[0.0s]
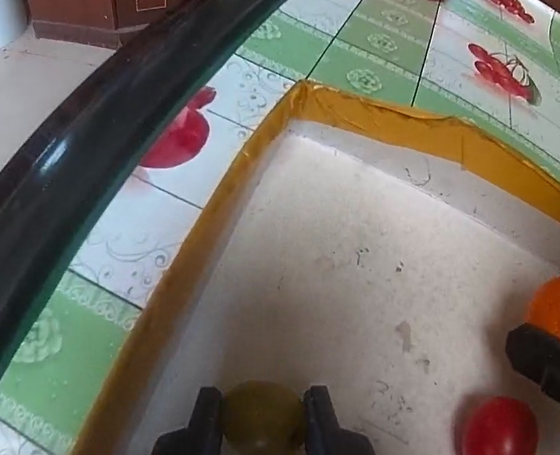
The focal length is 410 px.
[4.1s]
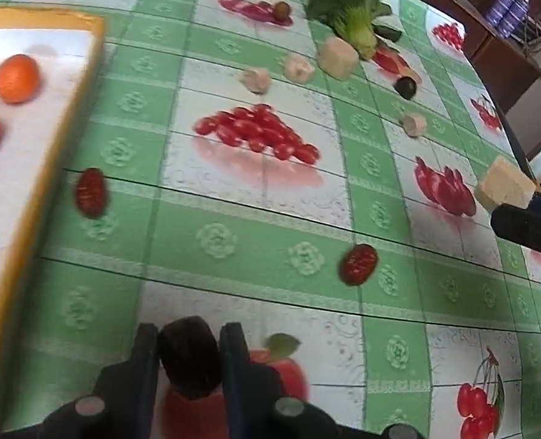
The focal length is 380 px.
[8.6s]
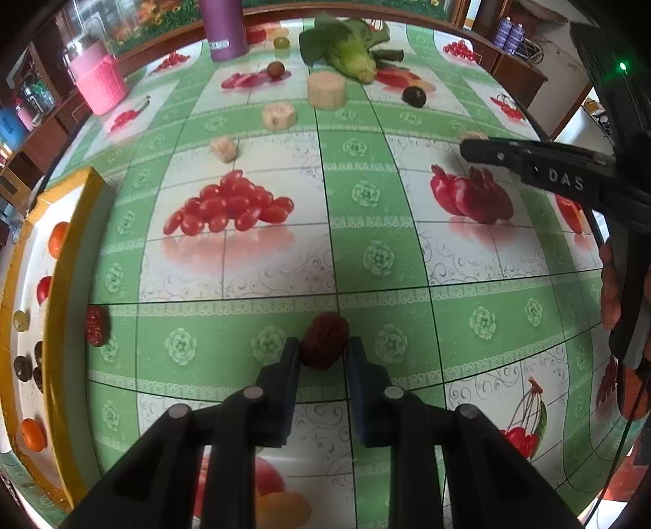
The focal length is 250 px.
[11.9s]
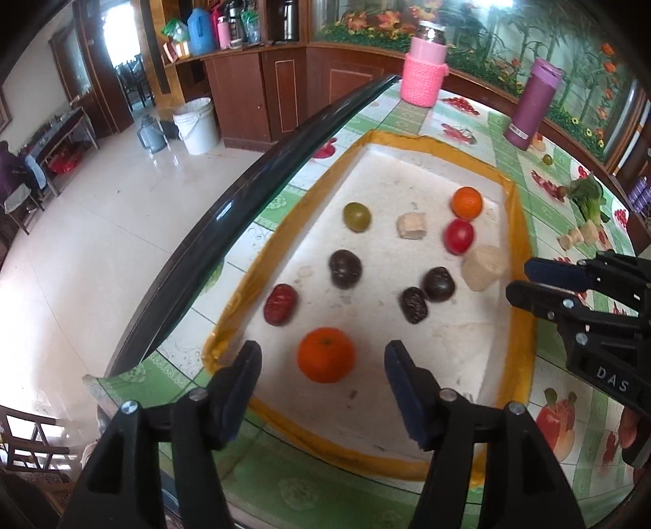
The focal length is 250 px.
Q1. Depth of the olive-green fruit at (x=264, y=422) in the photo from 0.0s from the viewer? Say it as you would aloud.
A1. Ninety-nine millimetres.

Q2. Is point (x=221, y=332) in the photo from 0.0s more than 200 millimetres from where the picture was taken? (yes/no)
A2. No.

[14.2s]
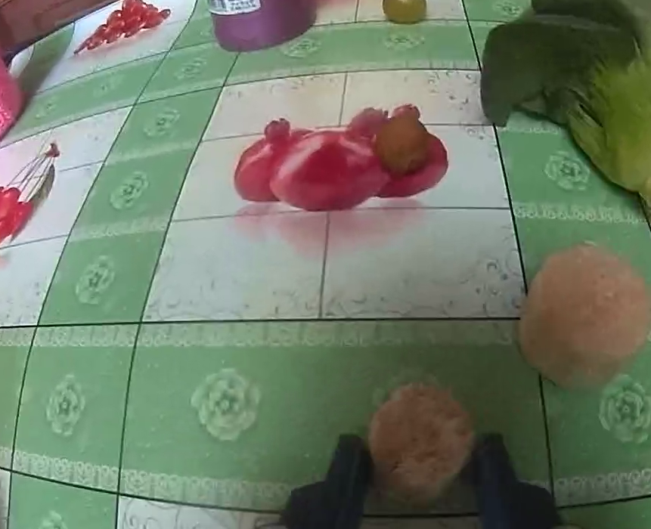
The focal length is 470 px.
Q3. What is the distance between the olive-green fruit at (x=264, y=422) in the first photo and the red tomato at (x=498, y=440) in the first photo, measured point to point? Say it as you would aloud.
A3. Eighty millimetres.

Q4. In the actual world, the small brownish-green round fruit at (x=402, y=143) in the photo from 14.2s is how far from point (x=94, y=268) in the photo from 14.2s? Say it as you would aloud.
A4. One hundred thirty-five millimetres.

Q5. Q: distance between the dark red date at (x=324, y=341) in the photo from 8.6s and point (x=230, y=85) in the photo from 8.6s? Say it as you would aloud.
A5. Three hundred eight millimetres.

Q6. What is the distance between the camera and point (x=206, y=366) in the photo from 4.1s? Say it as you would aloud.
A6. One hundred six millimetres.

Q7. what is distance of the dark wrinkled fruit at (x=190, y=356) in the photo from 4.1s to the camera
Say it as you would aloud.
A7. One hundred five millimetres.

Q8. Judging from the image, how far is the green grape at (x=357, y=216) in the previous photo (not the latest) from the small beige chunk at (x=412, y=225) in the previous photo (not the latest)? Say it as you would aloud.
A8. Forty-seven millimetres.

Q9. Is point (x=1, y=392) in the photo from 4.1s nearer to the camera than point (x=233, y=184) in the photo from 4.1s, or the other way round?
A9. Point (x=1, y=392) in the photo from 4.1s.

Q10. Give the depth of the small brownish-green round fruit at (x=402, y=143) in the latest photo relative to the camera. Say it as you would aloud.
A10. One hundred sixty-seven millimetres.

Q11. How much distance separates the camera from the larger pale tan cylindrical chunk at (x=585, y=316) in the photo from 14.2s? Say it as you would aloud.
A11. One hundred five millimetres.

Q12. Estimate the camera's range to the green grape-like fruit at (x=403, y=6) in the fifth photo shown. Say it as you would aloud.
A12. Two hundred forty millimetres.

